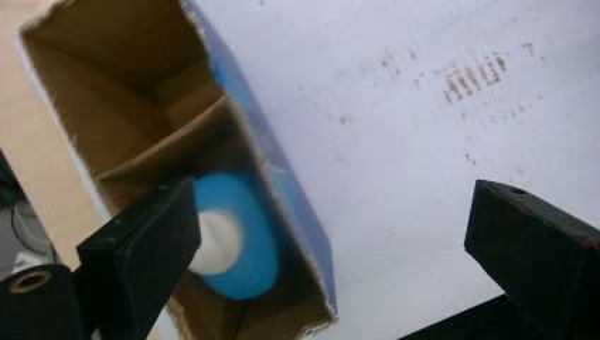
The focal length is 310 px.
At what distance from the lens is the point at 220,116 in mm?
205

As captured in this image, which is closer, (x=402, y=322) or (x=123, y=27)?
(x=123, y=27)

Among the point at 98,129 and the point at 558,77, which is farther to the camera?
the point at 558,77

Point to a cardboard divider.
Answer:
[166,149]

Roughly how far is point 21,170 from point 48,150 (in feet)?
0.154

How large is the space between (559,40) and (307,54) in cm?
26.9

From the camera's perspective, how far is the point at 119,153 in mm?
223

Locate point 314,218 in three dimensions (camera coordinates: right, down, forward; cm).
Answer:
(1.7, 5.2, 32.5)

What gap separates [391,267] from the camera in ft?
1.125

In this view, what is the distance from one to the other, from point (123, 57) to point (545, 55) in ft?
1.380

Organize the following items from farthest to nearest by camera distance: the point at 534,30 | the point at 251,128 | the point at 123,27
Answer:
the point at 534,30
the point at 123,27
the point at 251,128

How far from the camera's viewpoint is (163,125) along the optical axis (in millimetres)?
321

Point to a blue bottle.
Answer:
(234, 234)

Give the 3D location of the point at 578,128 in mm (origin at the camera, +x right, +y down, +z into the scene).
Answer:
(303, -45, 329)

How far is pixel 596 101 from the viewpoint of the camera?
32.7 centimetres

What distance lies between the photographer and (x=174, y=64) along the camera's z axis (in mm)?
313

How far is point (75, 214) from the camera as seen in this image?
0.381 m

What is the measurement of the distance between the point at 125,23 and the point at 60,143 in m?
0.236

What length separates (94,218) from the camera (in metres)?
0.378
